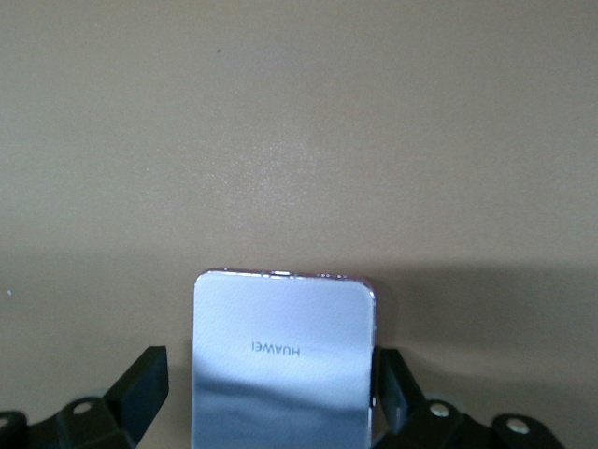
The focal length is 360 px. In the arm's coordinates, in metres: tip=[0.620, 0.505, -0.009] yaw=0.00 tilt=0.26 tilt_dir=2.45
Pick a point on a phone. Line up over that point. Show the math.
Phone: pixel (281, 369)
Where the gripper would land: (277, 357)
Gap right in the picture ≈ 0.007 m
Gap up in the picture ≈ 0.003 m
Picture right, in the arm's axes = (cos(yaw), sin(yaw)) = (cos(0.00), sin(0.00)) = (1.000, 0.000)
Picture up, in the arm's axes = (-sin(yaw), cos(yaw)) = (0.000, 1.000)
Move = gap right × picture right + gap up × picture up = 0.007 × (1.000, 0.000) + 0.003 × (0.000, 1.000) = (0.007, 0.003) m
New position = tip + move = (0.620, 0.505) + (0.007, 0.003) = (0.627, 0.508) m
Length of the move = √(0.007² + 0.003²) = 0.008 m
Lined up before moving (within 0.02 m)? 0.008 < 0.02, so yes
